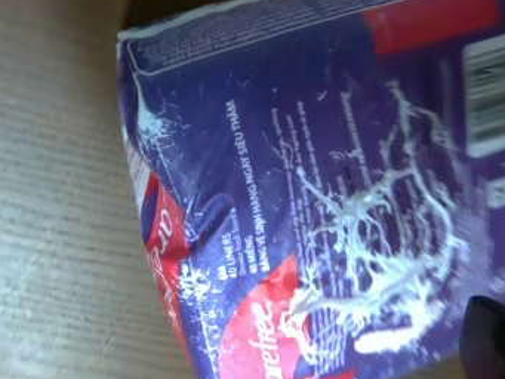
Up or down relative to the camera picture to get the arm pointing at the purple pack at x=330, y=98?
Up.
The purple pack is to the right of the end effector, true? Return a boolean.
True
